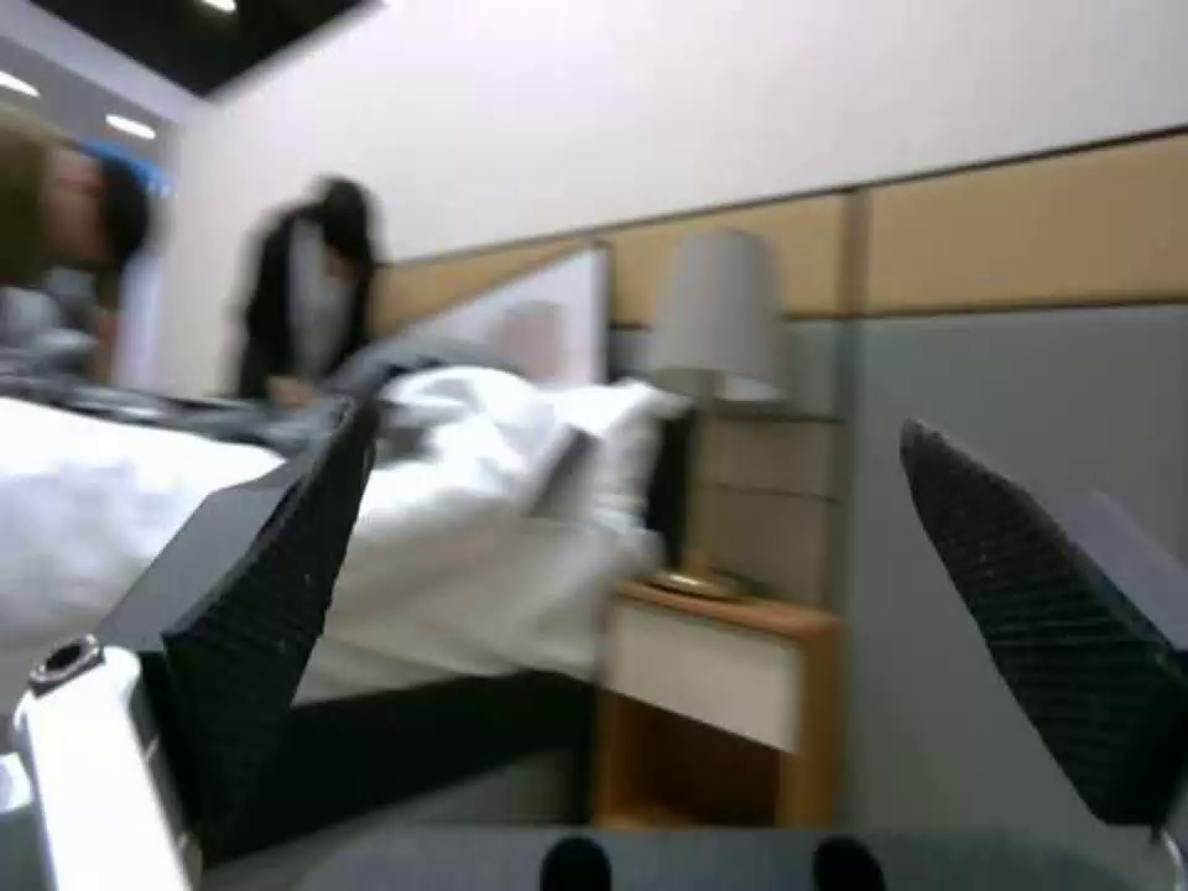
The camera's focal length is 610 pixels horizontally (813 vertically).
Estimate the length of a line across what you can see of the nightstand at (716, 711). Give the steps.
Real size ~ 49.2 cm
Edges: (601, 702), (839, 721)
Size in the image = sqrt((839 - 601)**2 + (721 - 702)**2) = 239 px
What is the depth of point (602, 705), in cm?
132.8
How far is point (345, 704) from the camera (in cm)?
82.6
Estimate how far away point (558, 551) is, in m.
1.15
